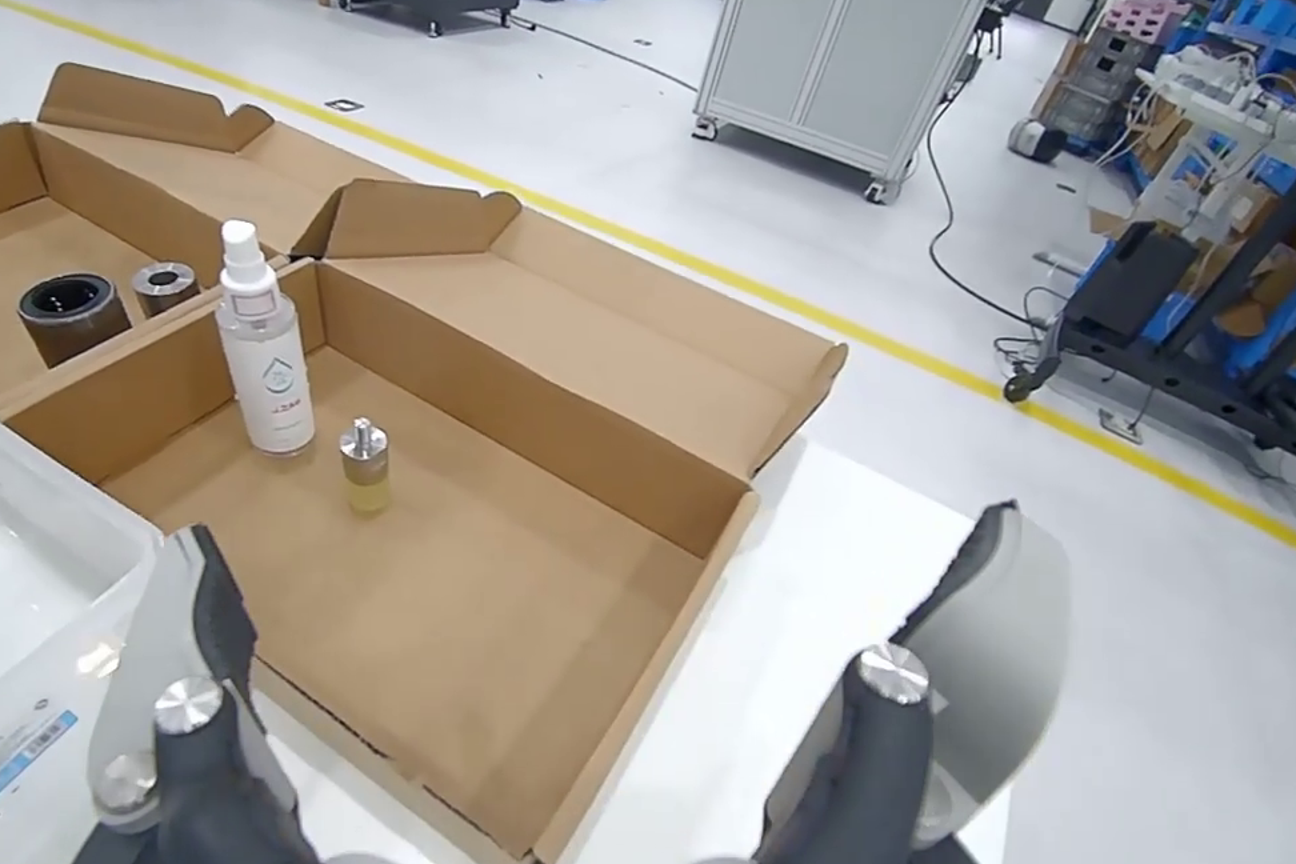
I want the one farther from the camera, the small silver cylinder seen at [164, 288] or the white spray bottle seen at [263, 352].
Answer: The small silver cylinder.
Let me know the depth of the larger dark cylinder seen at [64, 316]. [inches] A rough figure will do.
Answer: 14 inches.
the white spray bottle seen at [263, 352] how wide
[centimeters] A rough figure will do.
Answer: 4 centimeters.
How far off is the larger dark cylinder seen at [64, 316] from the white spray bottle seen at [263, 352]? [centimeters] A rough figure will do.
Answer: 12 centimeters.
